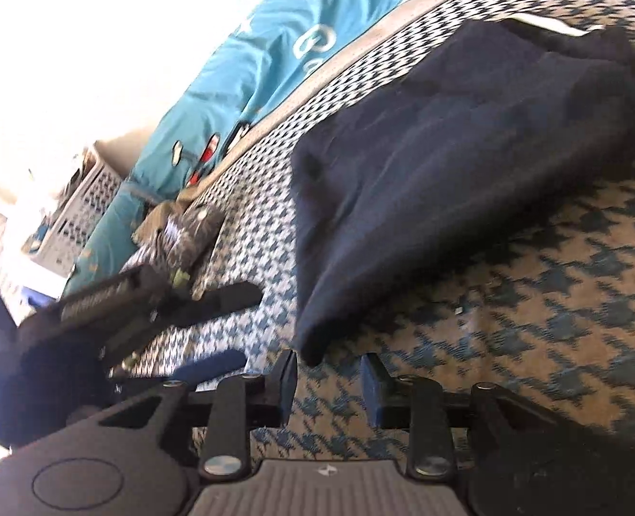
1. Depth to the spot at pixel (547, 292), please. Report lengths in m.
I'd estimate 0.122 metres.
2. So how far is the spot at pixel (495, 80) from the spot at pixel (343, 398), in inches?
Looks like 8.0 inches.
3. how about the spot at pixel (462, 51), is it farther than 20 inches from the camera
No
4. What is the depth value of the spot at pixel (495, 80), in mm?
I'd estimate 178 millimetres.
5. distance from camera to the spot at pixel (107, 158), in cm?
Roughly 91.8 centimetres from the viewpoint.
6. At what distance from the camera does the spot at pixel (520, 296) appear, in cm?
It's 13.1 centimetres away.
